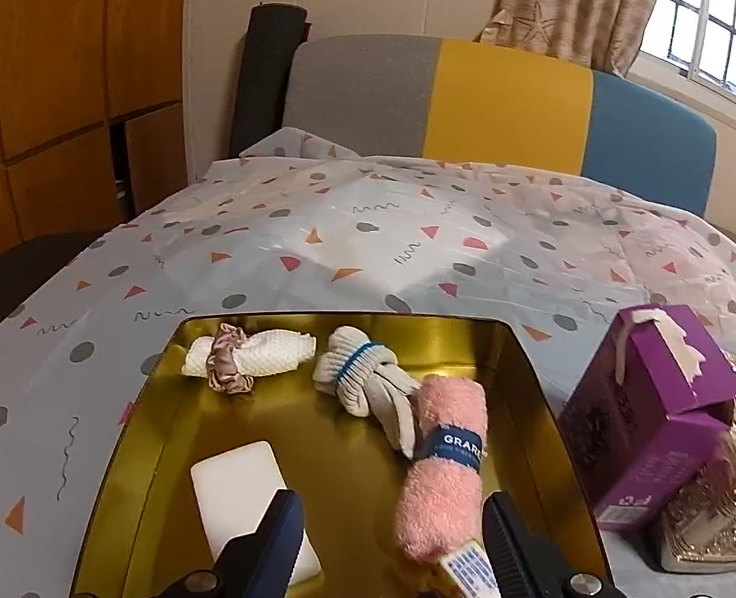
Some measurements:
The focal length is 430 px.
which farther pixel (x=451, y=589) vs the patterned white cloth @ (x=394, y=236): The patterned white cloth @ (x=394, y=236)
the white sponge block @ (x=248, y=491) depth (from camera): 0.233m
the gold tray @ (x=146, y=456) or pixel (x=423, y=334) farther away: Pixel (x=423, y=334)
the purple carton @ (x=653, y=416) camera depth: 0.189m
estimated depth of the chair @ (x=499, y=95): 0.917m
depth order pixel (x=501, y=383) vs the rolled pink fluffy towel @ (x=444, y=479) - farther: Pixel (x=501, y=383)
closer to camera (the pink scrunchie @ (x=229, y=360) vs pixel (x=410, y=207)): The pink scrunchie @ (x=229, y=360)
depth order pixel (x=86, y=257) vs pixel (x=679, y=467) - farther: Pixel (x=86, y=257)
